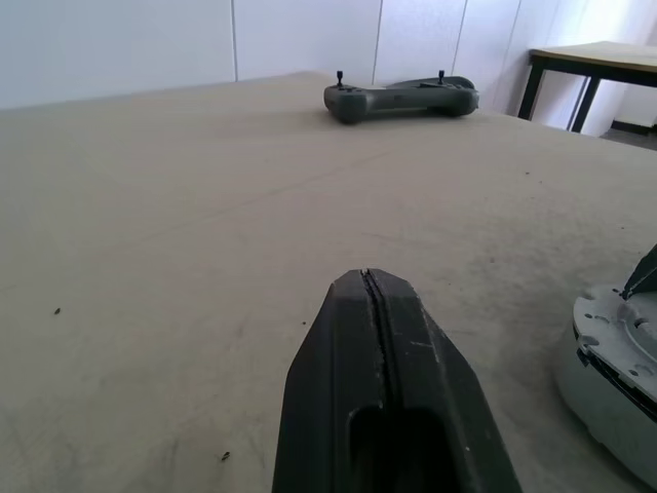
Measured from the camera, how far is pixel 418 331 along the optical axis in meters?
0.069

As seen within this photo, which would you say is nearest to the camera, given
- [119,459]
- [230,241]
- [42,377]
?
[119,459]

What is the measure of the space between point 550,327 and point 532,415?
0.060 meters

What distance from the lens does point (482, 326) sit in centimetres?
19.6

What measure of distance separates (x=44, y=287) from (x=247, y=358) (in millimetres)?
119

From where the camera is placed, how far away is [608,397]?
5.35 inches

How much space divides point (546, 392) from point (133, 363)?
17.2 cm

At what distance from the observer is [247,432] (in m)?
0.142

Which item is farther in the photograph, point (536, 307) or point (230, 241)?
point (230, 241)

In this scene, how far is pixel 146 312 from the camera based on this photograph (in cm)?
19.1

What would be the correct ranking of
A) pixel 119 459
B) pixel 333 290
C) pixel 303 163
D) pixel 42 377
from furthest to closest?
pixel 303 163, pixel 42 377, pixel 119 459, pixel 333 290

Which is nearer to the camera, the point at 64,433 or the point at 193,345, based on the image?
the point at 64,433

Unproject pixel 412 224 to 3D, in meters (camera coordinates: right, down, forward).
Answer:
(0.058, -0.017, 0.280)

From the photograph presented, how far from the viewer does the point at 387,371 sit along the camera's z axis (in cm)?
6.2

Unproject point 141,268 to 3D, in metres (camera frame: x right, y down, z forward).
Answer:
(-0.104, 0.011, 0.220)

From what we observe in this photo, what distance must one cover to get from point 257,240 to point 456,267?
123 millimetres

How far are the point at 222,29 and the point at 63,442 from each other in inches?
25.44

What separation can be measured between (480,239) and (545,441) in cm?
14.7

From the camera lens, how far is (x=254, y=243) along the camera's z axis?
249 mm

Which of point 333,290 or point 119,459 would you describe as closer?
point 333,290

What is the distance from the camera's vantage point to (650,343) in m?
0.140

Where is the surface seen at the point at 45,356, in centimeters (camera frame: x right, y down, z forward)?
(-11.9, 4.5, 16.5)

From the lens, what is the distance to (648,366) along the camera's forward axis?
0.135 metres
